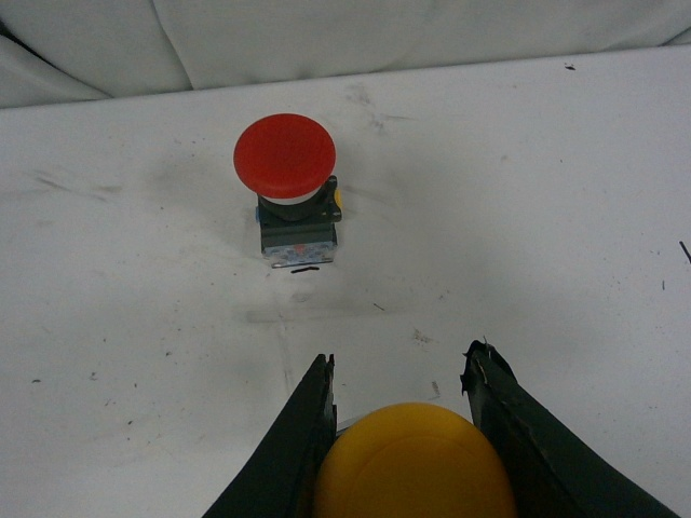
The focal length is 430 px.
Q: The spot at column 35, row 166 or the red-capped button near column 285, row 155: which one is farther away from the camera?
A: spot at column 35, row 166
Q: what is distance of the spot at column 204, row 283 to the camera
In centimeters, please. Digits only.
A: 22.0
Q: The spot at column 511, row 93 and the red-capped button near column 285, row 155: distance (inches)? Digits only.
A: 7.4
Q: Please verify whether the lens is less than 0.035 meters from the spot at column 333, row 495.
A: no
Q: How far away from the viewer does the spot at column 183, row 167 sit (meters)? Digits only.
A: 0.248
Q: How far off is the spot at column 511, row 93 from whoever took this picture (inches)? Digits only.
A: 11.0
